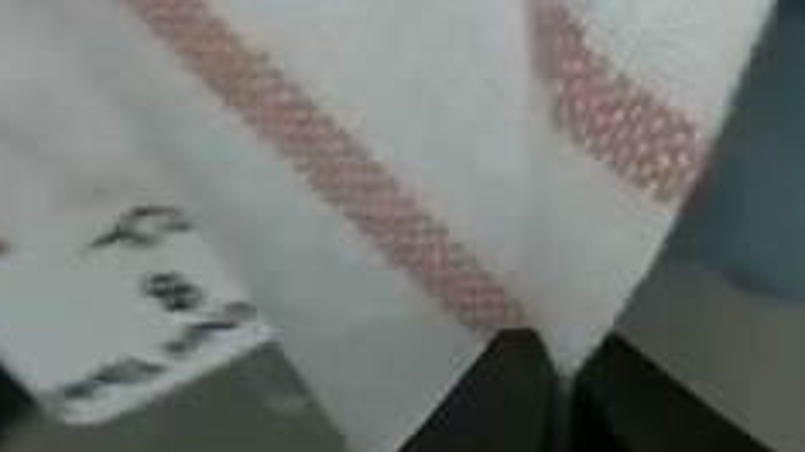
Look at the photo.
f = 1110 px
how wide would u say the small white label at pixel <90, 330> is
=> 3.6 centimetres
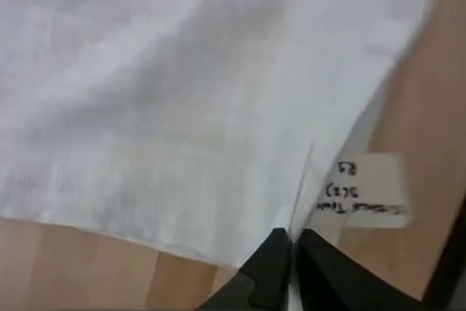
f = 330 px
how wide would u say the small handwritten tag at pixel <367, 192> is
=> 5.8 centimetres
